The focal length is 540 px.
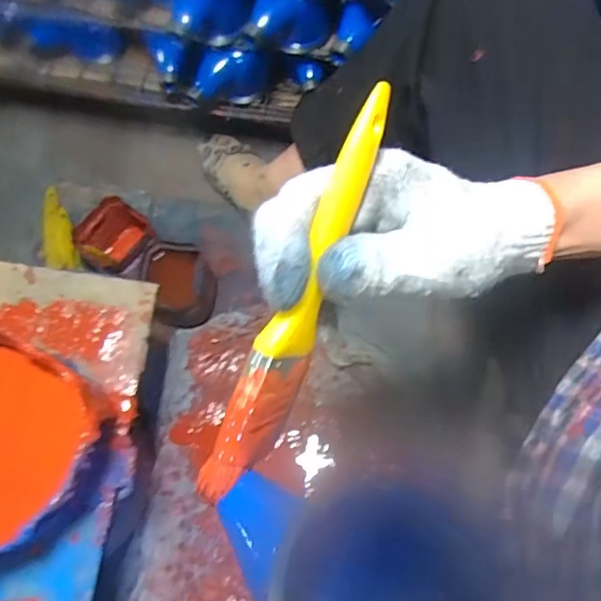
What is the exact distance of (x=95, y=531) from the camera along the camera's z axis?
441 mm

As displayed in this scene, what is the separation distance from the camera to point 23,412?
0.42 m

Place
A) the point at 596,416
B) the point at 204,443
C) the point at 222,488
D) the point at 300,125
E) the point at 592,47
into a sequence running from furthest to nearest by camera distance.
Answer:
the point at 204,443
the point at 300,125
the point at 592,47
the point at 596,416
the point at 222,488

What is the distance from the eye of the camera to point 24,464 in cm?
41.0

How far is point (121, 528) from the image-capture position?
0.62 metres

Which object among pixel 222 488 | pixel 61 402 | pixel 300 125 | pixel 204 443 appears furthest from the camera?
pixel 204 443

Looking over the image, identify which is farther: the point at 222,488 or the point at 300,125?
the point at 300,125

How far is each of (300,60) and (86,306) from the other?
1.233 feet

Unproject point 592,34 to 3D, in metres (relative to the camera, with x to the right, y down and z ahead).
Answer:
(0.202, -0.184, 0.376)

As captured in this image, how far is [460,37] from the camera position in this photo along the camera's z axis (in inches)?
15.10

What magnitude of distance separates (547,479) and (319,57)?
0.49 metres

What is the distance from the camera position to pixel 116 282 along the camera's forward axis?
1.648 feet

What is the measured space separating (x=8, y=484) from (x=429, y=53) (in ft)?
1.47

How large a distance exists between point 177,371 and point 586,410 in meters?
0.50

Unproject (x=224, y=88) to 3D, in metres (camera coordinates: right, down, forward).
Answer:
(-0.097, -0.271, 0.694)

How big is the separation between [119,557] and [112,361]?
0.28 meters

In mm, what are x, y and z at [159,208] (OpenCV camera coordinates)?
(-207, -135, 796)

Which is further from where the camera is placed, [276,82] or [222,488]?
[276,82]

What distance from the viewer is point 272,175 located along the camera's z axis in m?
0.65

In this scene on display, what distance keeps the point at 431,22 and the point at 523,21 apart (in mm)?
61

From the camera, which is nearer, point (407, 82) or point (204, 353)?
point (407, 82)

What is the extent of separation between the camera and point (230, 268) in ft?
2.52

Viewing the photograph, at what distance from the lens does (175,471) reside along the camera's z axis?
0.66 metres
